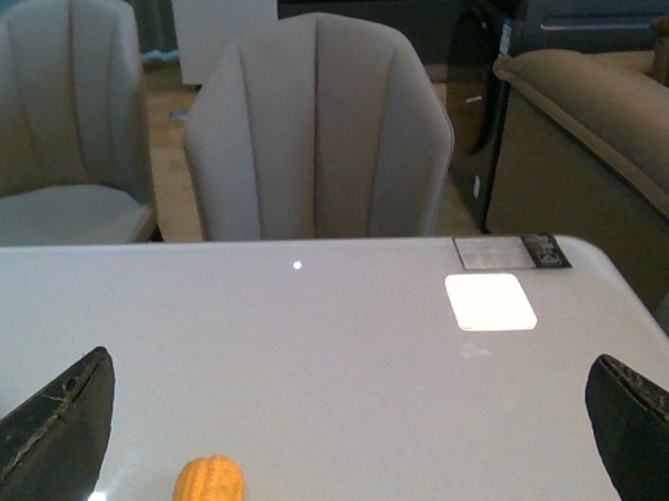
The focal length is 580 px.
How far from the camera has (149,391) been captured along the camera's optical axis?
0.555 meters

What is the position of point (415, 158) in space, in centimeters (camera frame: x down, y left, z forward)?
(-16.3, -14.1, 102.3)

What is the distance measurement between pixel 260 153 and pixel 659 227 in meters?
0.762

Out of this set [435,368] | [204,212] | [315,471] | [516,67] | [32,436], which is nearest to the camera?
[32,436]

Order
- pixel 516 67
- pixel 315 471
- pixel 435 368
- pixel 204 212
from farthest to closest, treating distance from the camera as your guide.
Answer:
pixel 516 67, pixel 204 212, pixel 435 368, pixel 315 471

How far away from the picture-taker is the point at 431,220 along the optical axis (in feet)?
3.487

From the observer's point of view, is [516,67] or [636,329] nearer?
[636,329]

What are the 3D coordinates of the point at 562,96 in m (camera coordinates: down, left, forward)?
(-0.384, -0.565, 1.451)

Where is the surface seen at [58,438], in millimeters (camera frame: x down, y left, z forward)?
(26, 38, 78)

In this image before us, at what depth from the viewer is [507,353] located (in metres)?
0.621

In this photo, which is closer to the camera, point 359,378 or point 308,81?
point 359,378

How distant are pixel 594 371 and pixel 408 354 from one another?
0.519m

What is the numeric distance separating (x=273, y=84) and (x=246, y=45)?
0.264ft

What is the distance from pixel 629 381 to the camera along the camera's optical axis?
0.093 metres

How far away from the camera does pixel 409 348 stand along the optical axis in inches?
24.49

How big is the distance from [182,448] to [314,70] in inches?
28.68

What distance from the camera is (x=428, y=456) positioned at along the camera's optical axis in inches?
19.75

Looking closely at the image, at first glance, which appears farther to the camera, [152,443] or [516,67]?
[516,67]

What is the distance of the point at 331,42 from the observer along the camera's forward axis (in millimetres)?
1005

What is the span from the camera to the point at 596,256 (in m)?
0.776

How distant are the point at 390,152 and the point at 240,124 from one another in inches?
10.72

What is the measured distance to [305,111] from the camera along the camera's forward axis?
1033mm

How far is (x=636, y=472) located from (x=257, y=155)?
985 millimetres
